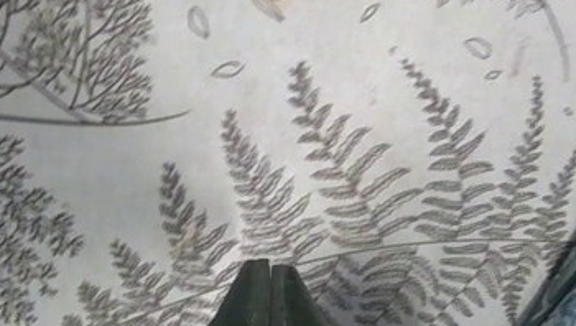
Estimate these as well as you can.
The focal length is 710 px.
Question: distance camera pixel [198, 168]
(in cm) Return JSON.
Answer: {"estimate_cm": 16.0}

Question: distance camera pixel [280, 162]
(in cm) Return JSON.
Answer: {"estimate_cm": 16.8}

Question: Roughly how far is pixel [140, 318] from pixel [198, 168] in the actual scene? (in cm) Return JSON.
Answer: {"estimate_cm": 3.9}

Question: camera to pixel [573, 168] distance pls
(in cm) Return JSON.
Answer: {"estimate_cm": 20.9}

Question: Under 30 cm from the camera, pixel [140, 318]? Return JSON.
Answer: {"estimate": true}

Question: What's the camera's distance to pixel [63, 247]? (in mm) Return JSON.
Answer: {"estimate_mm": 153}

